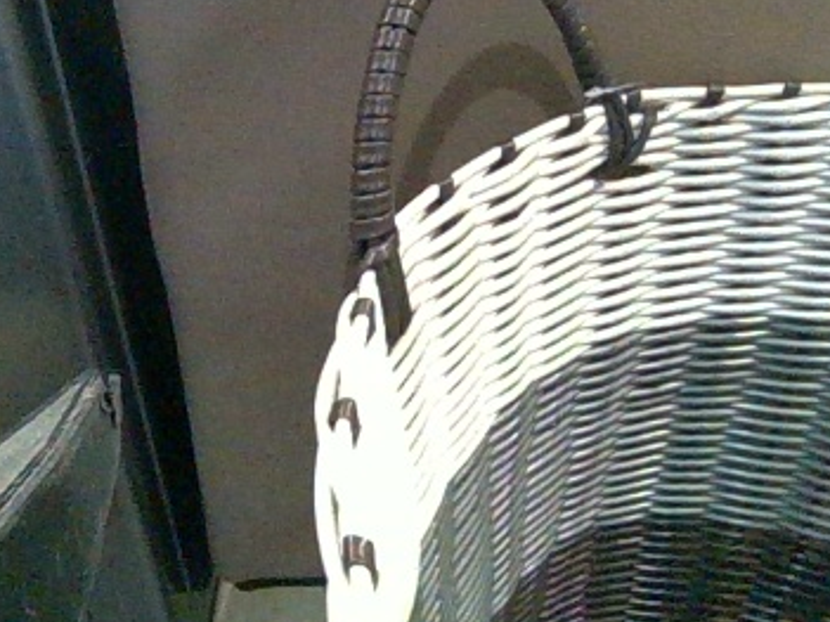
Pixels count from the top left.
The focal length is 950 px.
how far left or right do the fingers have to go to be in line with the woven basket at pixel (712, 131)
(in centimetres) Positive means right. +11.6
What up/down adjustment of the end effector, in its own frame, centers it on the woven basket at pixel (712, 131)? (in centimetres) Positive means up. -10.5
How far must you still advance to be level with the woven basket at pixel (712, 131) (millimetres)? 263
